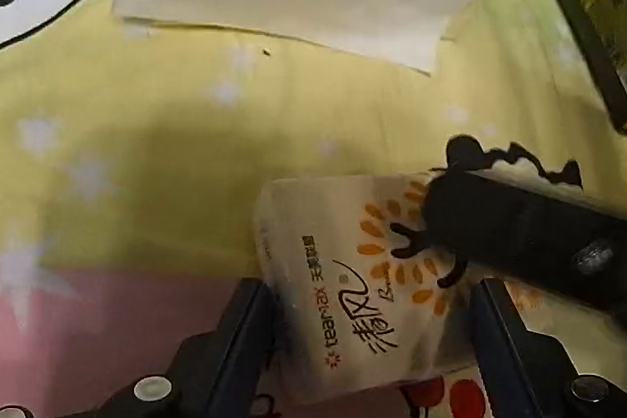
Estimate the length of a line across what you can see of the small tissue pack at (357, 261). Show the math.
Real size ≈ 5.0 cm
Edges: (341, 176), (381, 387)
Size in pixels = √((381 - 341)² + (387 - 176)²) = 215 px
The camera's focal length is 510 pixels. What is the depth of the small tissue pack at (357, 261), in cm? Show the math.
Distance = focal length · real size / size in pixels = 510 · 5.0 / 215 = 11.9 cm
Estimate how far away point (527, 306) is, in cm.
15.6
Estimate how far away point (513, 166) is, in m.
0.187
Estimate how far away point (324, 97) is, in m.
0.168
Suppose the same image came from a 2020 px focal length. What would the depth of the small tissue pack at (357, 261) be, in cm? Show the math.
Distance = focal length · real size / size in pixels = 2020 · 5.0 / 215 = 47.0 cm
